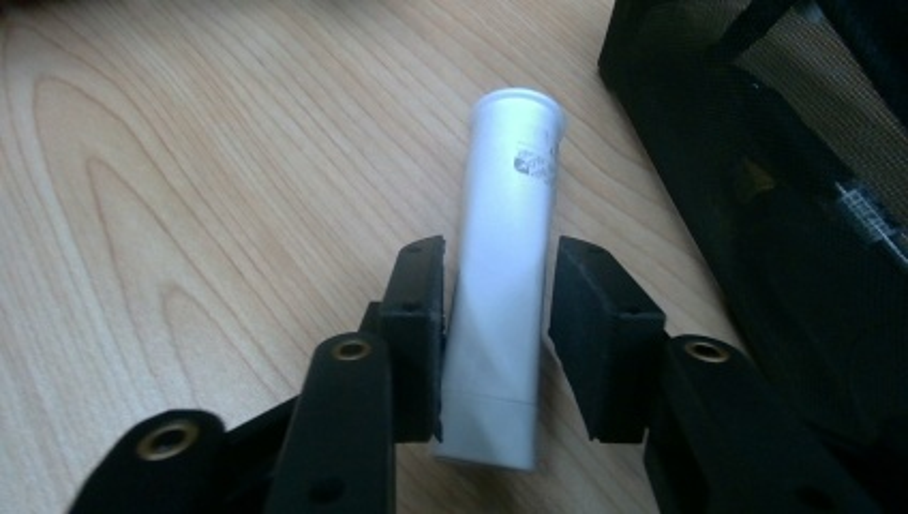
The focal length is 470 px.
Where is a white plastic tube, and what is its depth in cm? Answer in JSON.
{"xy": [489, 378], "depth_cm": 8.4}
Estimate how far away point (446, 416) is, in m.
0.083
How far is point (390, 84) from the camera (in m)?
0.152
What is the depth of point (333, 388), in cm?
6.2
